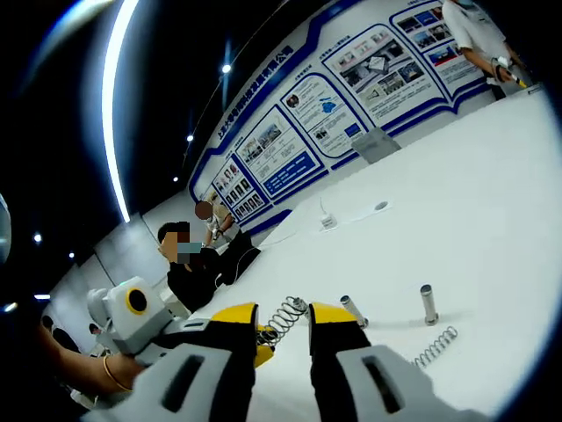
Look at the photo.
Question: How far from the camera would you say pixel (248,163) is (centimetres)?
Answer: About 297.8 cm

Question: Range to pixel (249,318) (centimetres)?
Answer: About 8.0 cm

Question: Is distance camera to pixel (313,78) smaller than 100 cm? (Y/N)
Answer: N

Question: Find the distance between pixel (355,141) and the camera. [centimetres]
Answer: About 128.5 cm

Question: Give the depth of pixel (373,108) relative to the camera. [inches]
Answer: About 62.7 in

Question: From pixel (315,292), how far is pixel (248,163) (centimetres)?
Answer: About 292.0 cm

